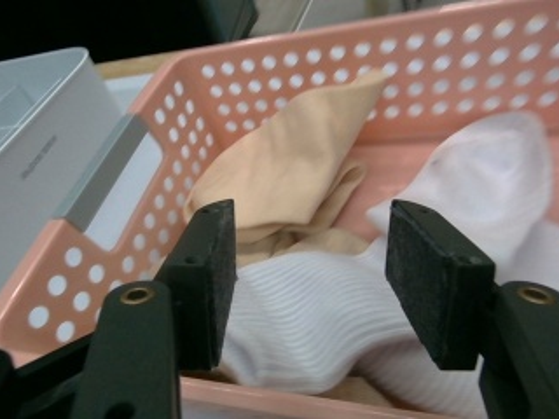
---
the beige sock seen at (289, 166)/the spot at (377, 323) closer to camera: The spot at (377, 323).
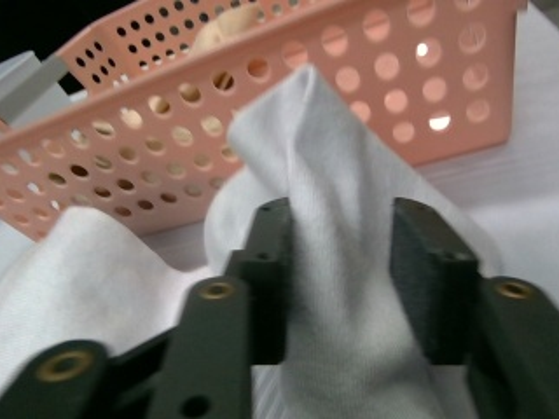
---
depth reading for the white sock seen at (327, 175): 11 cm.
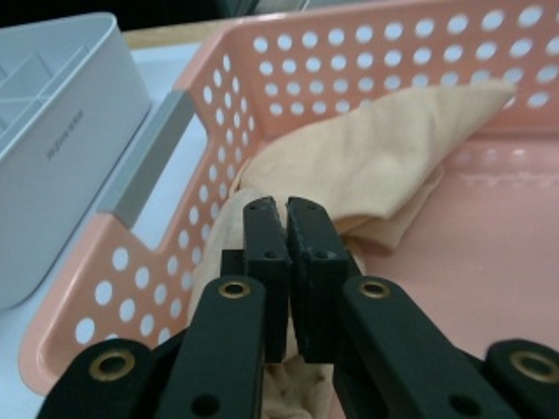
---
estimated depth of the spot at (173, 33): 47 cm.
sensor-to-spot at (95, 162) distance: 27 cm.
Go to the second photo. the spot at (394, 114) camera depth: 15 cm.
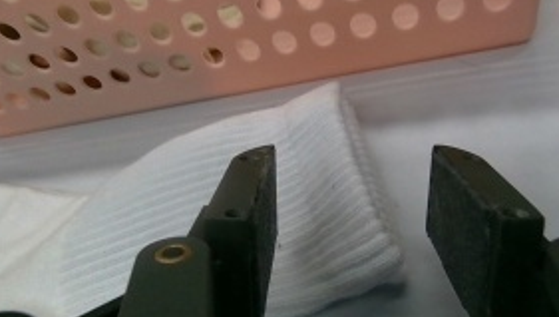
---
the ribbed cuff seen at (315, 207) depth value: 11 cm.
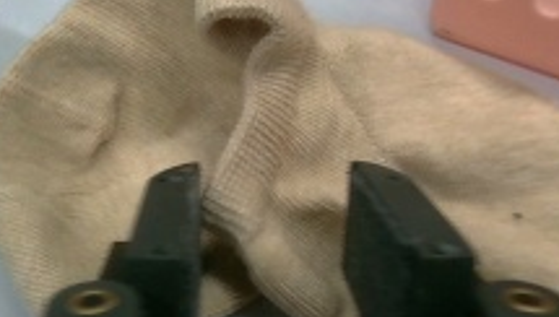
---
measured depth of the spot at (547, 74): 15 cm.
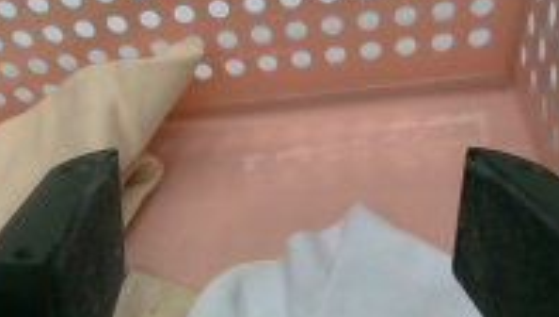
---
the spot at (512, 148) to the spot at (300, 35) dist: 10 cm.
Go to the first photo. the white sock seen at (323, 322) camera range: 16 cm.
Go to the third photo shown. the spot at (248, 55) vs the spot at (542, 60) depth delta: 3 cm.
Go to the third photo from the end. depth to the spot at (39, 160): 22 cm.
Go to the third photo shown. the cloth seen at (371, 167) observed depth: 19 cm.
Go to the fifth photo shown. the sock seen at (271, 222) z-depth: 9 cm.
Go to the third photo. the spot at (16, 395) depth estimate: 19 cm.
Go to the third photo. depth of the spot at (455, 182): 22 cm.
